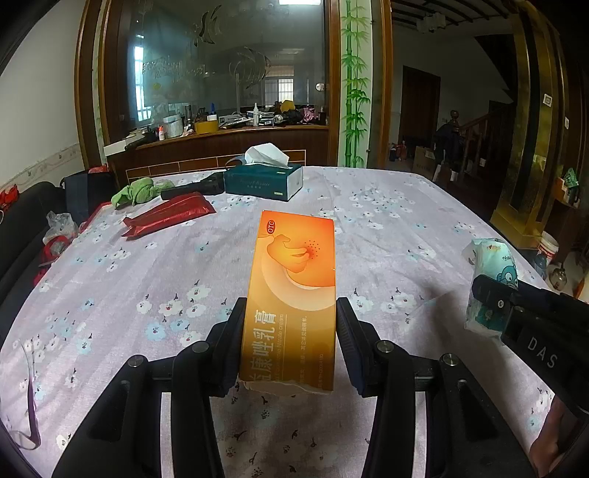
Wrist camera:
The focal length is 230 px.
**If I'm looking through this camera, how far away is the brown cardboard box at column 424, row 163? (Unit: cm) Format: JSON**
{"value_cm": 298.2}

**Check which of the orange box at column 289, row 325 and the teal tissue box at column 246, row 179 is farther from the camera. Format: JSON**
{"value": "teal tissue box"}

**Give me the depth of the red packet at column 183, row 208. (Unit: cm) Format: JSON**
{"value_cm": 37.3}

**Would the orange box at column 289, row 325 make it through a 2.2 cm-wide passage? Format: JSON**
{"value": false}

